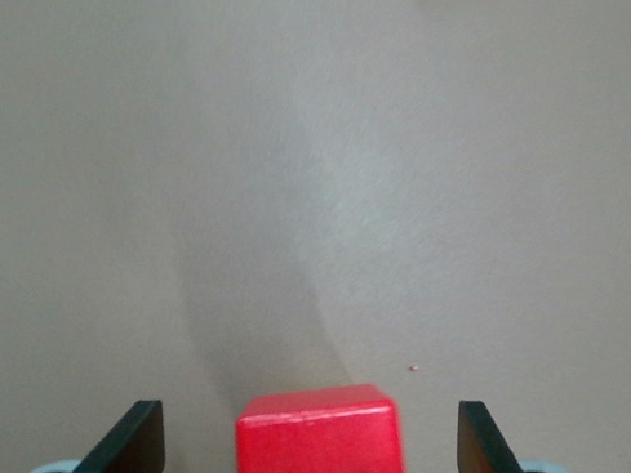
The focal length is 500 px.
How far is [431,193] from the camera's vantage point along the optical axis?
0.863ft

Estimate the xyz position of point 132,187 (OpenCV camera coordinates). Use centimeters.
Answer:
(-9.4, -2.5, 26.2)

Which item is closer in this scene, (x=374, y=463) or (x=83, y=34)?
(x=374, y=463)

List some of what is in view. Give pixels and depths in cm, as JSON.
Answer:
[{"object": "red block", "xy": [321, 456], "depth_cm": 15.5}]

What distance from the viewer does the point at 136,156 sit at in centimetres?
26.4

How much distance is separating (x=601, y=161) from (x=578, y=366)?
0.113 metres

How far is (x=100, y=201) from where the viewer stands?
0.260 meters

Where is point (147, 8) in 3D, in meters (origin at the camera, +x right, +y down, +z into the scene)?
(-0.092, -0.126, 0.277)

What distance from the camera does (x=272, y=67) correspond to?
273 millimetres

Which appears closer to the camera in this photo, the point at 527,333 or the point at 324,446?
the point at 324,446

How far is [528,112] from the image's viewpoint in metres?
0.271

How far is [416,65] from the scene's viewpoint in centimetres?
27.4

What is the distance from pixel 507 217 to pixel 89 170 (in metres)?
0.220

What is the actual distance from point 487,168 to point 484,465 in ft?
0.592

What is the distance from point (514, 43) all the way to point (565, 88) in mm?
39

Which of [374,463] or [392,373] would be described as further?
[392,373]

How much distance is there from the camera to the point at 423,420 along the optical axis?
0.807 feet

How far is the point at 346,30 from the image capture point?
277 millimetres
